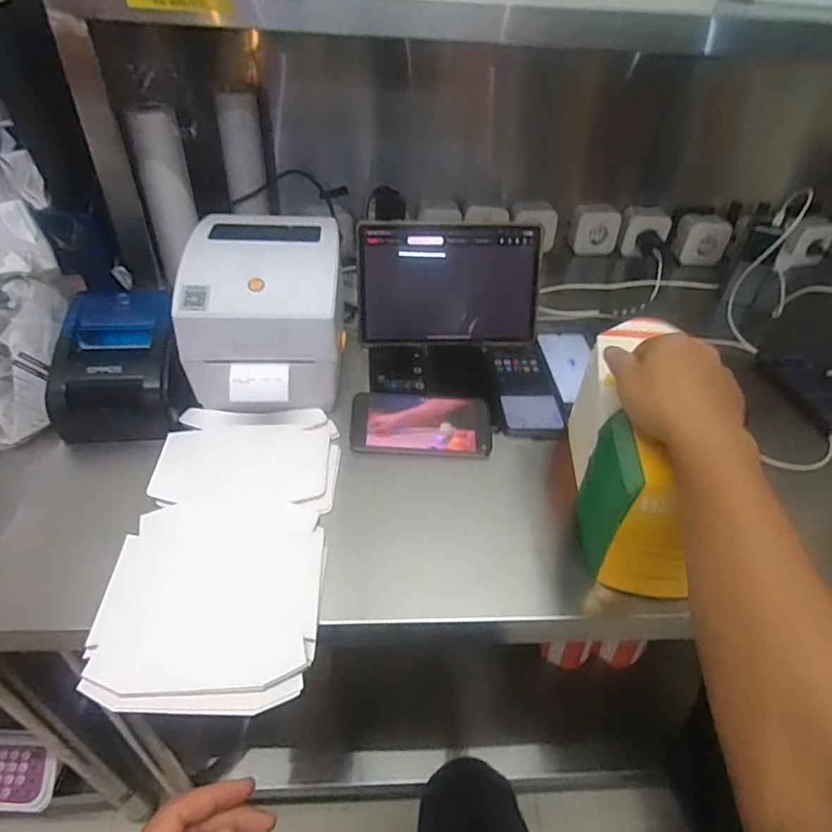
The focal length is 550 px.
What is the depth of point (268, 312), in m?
0.580
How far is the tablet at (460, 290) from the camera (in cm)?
76.3
